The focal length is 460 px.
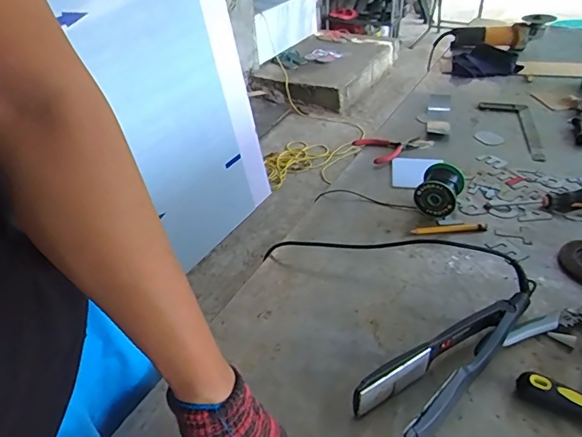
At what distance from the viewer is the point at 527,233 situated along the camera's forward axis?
2.502ft

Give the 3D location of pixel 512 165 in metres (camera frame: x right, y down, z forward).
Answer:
(0.447, -0.107, 0.936)

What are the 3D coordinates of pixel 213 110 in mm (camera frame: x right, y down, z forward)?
(-308, -432, 1849)

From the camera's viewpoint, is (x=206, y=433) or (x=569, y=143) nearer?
(x=206, y=433)

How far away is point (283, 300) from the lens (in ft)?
2.179

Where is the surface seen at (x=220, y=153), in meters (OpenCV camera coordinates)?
(-0.295, -0.271, 1.925)

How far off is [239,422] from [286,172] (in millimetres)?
2077

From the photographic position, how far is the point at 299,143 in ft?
8.492

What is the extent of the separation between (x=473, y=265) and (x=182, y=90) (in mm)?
1402

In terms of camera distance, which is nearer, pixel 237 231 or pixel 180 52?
pixel 180 52

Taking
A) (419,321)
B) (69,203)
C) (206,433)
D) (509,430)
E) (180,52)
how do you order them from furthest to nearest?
(180,52)
(419,321)
(509,430)
(206,433)
(69,203)

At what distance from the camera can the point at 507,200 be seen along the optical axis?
2.755ft

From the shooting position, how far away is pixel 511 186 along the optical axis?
2.871 feet

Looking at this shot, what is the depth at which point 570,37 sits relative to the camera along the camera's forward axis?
5.040 feet

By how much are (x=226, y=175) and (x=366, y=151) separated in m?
1.070

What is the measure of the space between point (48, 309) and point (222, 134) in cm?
157.6

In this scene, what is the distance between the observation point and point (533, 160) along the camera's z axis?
0.957 m

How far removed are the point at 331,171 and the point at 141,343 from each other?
214.5 cm

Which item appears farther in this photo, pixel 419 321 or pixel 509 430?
pixel 419 321

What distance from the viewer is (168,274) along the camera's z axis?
33.4cm

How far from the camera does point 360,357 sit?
0.579 meters

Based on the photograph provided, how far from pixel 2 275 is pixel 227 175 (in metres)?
1.660

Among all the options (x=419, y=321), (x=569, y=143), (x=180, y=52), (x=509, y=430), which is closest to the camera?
(x=509, y=430)
